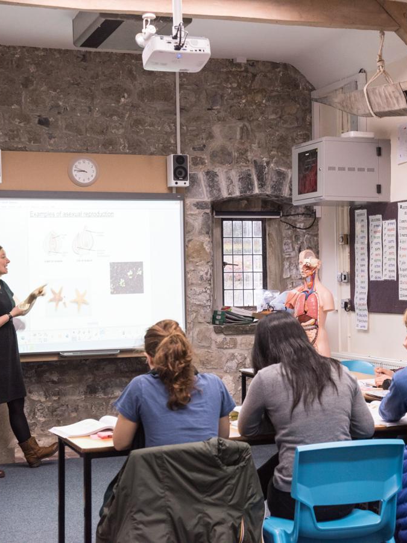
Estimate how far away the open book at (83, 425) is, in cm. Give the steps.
Opposite edges: (51, 433), (117, 417)
Real size ~ 28.8 cm
Size in the image = sqrt((117 - 51)**2 + (433 - 417)**2) = 68 px
Focal length ~ 820 px
Depth = focal length * real size / size in the image = 820 * 28.8 / 68 = 347.3 cm
